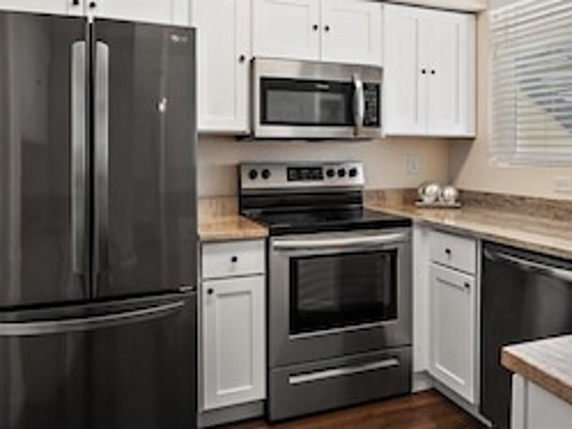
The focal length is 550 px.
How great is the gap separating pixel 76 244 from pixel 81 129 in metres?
0.41

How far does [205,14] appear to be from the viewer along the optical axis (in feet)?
8.74

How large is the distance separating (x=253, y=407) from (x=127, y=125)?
55.0 inches

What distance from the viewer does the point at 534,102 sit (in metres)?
2.85

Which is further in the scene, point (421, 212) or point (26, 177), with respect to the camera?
point (421, 212)

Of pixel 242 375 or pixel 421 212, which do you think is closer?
pixel 242 375

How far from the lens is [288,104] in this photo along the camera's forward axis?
2766 millimetres

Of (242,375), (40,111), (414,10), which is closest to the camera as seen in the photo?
(40,111)

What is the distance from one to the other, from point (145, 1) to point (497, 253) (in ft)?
6.47

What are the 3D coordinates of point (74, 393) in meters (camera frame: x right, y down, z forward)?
(-0.73, 0.62, 2.12)

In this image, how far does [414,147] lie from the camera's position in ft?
11.3

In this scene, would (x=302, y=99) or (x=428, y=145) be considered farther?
(x=428, y=145)

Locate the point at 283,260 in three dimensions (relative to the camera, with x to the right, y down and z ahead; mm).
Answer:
(10, 193, 2527)

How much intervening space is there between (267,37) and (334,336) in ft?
5.01

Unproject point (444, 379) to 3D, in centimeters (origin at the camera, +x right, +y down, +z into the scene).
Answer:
(79, 79, 268)

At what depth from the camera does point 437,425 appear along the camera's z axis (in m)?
2.49

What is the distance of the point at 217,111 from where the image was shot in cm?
272

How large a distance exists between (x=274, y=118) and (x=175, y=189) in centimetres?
77

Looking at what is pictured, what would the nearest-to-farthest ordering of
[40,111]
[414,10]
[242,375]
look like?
[40,111] → [242,375] → [414,10]

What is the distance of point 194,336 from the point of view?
7.49 ft

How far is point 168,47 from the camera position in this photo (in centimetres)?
211

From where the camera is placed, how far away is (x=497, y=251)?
7.35ft

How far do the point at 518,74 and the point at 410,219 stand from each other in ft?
3.66
